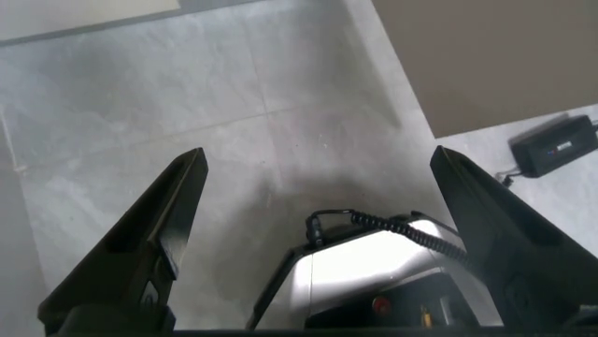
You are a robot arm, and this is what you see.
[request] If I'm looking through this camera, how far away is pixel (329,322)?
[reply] about 0.463 m
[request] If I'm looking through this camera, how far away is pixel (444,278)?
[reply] about 0.494 m
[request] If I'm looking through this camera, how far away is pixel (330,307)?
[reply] about 0.471 m
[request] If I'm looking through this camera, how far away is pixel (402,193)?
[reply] about 0.721 m
